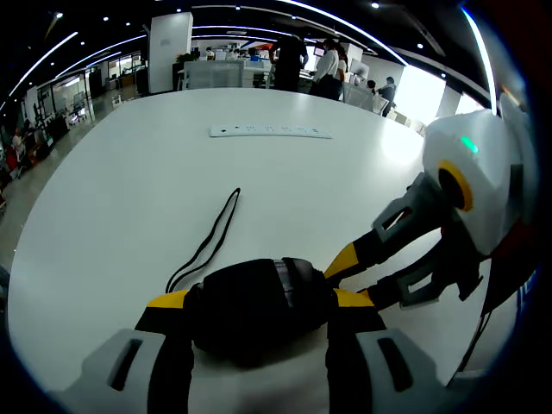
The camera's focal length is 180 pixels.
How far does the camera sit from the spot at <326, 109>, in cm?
56.8 cm
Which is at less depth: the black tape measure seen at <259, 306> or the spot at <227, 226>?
The black tape measure seen at <259, 306>
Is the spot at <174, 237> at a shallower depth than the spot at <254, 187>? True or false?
True
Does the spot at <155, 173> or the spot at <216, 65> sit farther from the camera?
The spot at <216, 65>
